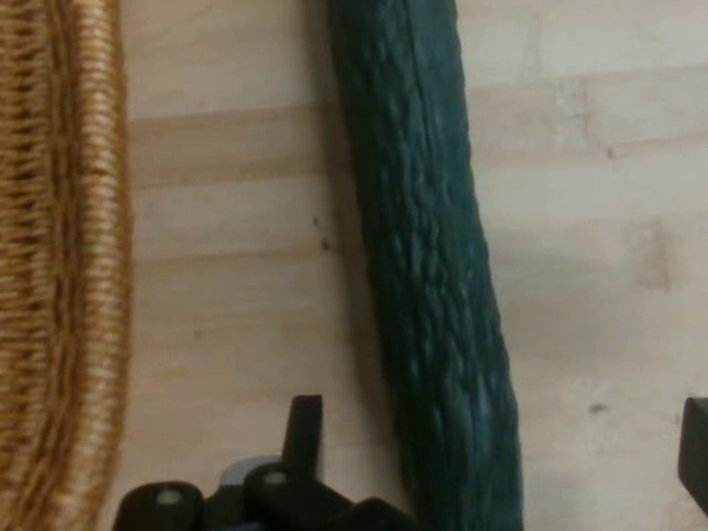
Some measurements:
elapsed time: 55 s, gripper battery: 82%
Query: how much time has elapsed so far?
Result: 55 seconds have elapsed so far.
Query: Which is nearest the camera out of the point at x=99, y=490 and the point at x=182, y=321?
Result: point at x=99, y=490
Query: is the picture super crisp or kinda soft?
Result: kinda soft and a bit blurry
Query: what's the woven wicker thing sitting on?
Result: it's sitting on a light wooden surface.
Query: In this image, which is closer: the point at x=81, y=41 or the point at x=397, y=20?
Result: point at x=81, y=41
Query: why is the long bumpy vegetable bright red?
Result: it's not red, it's dark green
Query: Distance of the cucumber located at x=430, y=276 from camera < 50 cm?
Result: yes
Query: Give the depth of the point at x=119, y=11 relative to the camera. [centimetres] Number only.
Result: 20.7
